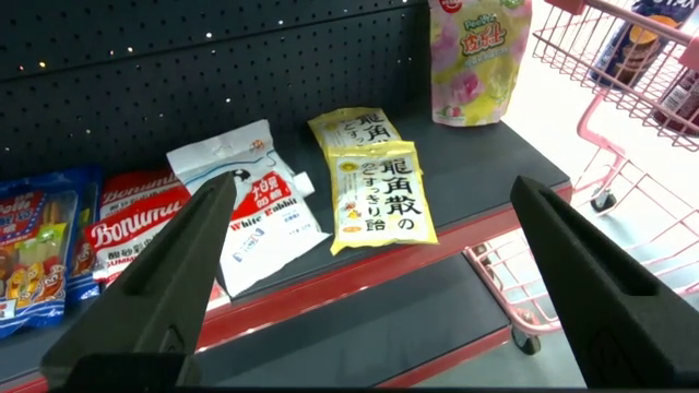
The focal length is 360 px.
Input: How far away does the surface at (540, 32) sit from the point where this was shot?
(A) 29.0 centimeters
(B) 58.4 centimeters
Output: (B)
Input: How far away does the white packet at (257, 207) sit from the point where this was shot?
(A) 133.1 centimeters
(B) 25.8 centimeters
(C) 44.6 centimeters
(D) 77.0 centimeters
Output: (C)
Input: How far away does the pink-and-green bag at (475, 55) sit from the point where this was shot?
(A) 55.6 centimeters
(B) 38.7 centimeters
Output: (A)
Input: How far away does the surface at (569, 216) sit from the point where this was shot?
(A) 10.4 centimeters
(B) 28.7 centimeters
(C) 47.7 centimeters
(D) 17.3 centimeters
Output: (A)
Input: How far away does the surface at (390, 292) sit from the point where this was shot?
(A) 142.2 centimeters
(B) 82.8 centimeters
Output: (B)
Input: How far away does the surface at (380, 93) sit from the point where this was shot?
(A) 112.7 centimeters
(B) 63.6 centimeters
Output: (B)
